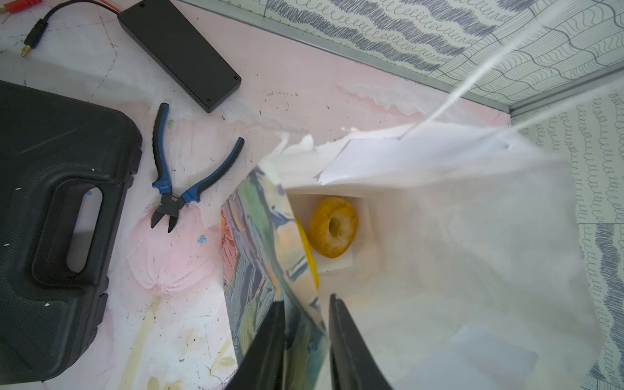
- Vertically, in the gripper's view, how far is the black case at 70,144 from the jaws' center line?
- That's 3 cm up, gripper frame.
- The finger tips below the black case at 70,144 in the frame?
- Yes.
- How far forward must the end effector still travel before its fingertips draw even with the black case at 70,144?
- Approx. 14 cm.
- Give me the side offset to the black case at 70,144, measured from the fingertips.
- Should be 22 cm left.
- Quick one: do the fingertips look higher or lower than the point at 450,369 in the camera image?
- In the camera image, the fingertips appear higher than the point at 450,369.
